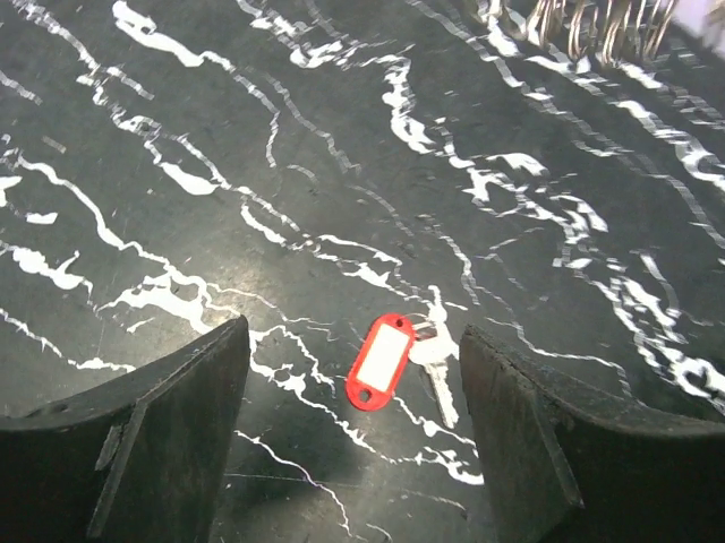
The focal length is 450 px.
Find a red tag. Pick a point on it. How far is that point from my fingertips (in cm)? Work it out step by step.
Where the fingertips would meet: at (348, 331), depth ≈ 14.9 cm
Red tag: at (374, 378), depth ≈ 21.0 cm
Ahead = object depth − fingertip depth = 21.0 − 14.9 = 6.1 cm
Right of the fingertips ≈ 1.1 cm
Down from the fingertips ≈ 3.0 cm
Straight-line distance = √(ahead² + right² + down²) = √(6.1² + 1.1² + 3.0²) = 6.9 cm
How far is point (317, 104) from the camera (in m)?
0.245
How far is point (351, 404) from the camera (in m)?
0.207
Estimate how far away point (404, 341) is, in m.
0.218
